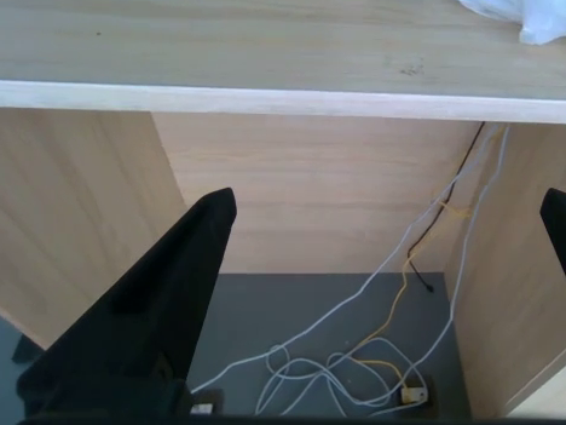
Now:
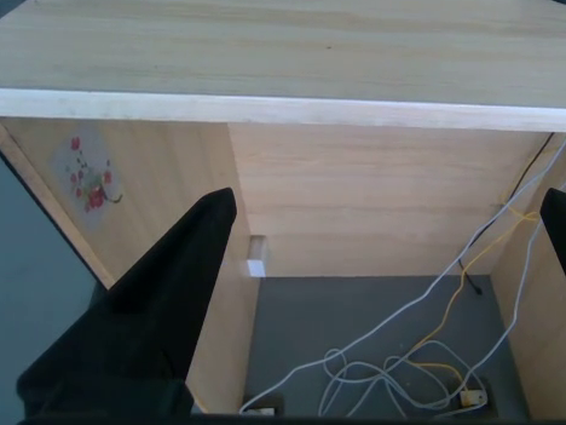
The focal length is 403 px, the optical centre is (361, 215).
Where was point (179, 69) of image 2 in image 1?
out of view
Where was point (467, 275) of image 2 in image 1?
[417, 273]
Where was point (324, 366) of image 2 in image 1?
[267, 362]
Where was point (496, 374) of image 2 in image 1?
[438, 372]
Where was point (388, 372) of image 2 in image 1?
[330, 368]
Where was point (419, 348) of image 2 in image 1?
[364, 345]
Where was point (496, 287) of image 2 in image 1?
[447, 285]
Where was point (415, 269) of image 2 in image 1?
[365, 266]
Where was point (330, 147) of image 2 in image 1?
[258, 142]
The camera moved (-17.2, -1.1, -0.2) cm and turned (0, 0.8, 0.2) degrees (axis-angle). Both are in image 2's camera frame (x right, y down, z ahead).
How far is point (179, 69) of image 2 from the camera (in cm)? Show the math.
Same point in image 1: out of view, so can't triangulate
Estimated depth ≈ 23.7 cm
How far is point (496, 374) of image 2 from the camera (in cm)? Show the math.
Same point in image 1: (438, 372)
Lens distortion: small
Without the rotation = (438, 372) rotated by (0, -0.8, -0.2) degrees = (433, 371)
Disparity in x = 433 - 496 = -63 px
Pixels from centre = 433 - 361 = 72 px
Depth = (focal length · move right - pixels from centre · move ahead) / disparity = (403 · (-17.2) - 72 · (-0.2)) / (-63) = (-6931.6 - (-14.4)) / (-63) = -6917.2 / (-63) = 109.8 cm
